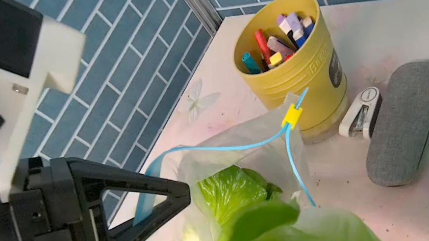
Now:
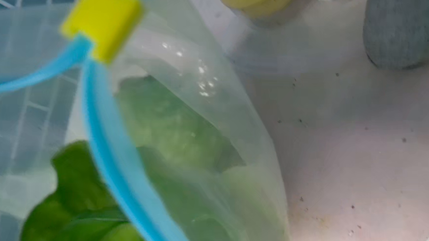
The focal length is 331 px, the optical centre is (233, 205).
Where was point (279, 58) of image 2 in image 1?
[310, 164]
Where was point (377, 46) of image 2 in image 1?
[374, 169]
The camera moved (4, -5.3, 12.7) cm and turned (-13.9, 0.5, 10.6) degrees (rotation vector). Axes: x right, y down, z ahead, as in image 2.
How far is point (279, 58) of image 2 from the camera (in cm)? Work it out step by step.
In image 1: (310, 164)
Lens distortion: small, but non-square pixels can throw off triangulation
Depth by eye ≈ 32.3 cm
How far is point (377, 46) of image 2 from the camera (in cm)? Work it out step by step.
In image 1: (374, 169)
Lens distortion: small, but non-square pixels can throw off triangulation
Depth by eye ≈ 23.9 cm
